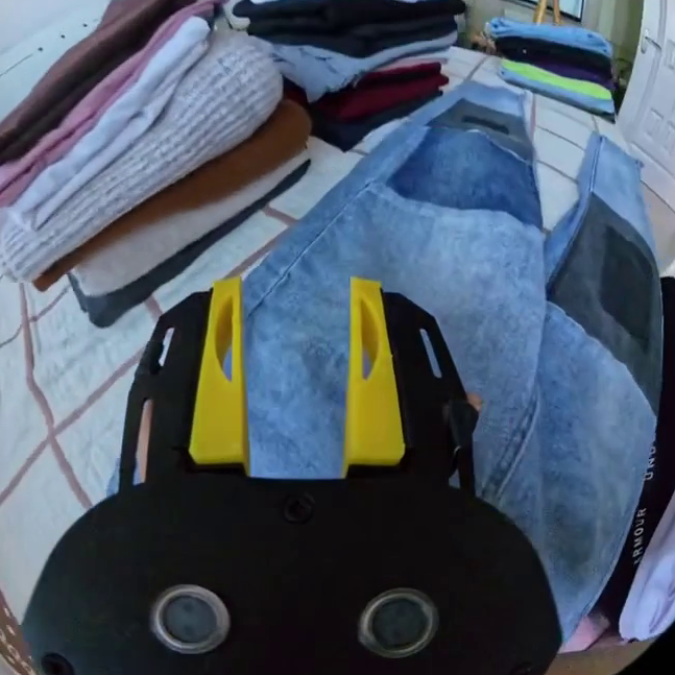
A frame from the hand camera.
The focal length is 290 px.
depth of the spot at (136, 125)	7.4 inches
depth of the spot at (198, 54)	7.3 inches
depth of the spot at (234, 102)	9.5 inches
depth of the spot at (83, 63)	4.4 inches
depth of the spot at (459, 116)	21.3 inches
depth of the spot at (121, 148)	7.4 inches
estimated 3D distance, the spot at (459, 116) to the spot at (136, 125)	27.1 inches
